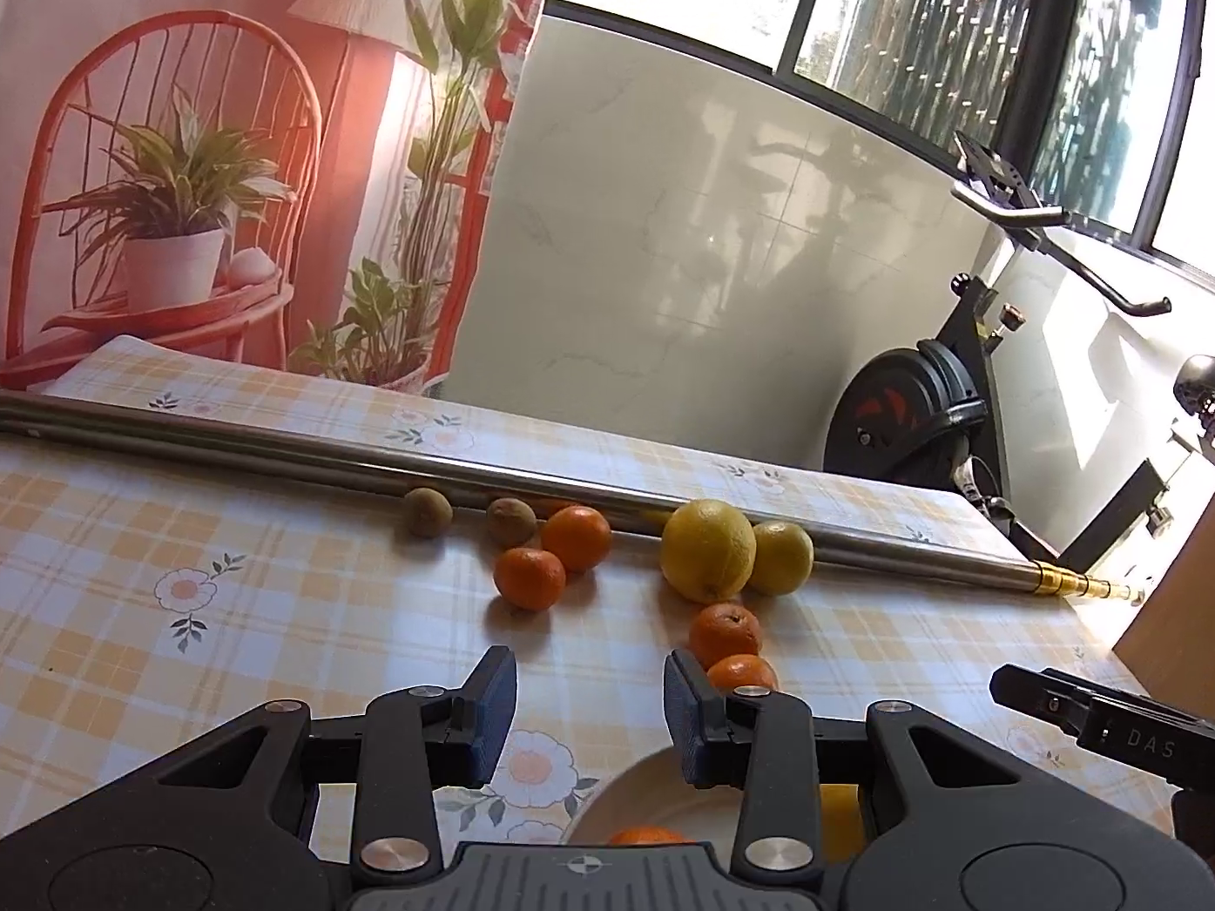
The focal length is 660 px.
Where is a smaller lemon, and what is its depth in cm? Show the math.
Position in the image: (784, 554)
Edge pixels: (778, 595), (785, 521)
Apparent size = √((785 - 778)² + (595 - 521)²) = 74 px
Physical size ≈ 4.5 cm
Depth = focal length × physical size / apparent size = 660 × 4.5 / 74 = 40.1 cm
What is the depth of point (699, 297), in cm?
145.6
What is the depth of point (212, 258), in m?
0.613
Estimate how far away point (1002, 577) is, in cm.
48.4
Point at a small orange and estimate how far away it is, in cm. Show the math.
Position in the image: (528, 578)
Edge pixels: (494, 579), (564, 579)
Apparent size = 564 - 494 = 70 px
Physical size ≈ 3.4 cm
Depth = focal length × physical size / apparent size = 660 × 3.4 / 70 = 32.1 cm
